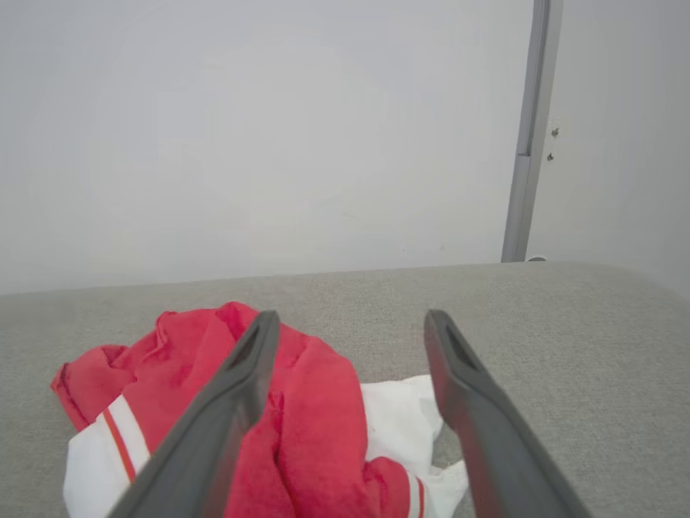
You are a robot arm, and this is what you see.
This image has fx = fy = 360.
[INFO] the garment at 314,403 z-depth: 186 millimetres
[INFO] the spot at 388,256 z-depth: 609 millimetres
[INFO] the spot at 647,358 z-depth: 277 millimetres
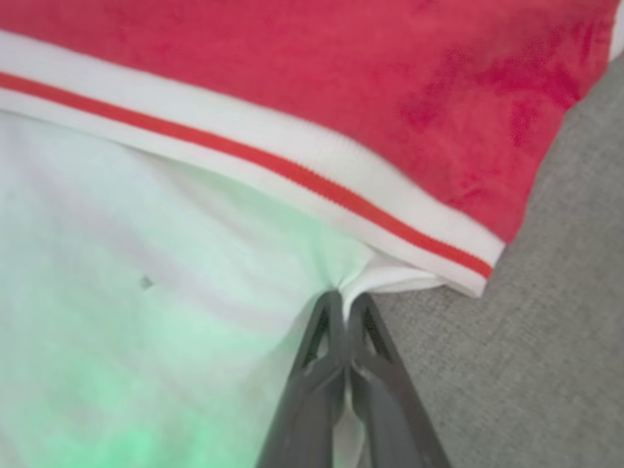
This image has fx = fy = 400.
[INFO] the spot at 274,277 z-depth: 98 millimetres
[INFO] the spot at 223,11 z-depth: 110 millimetres
[INFO] the sleeve at 73,287 z-depth: 99 millimetres
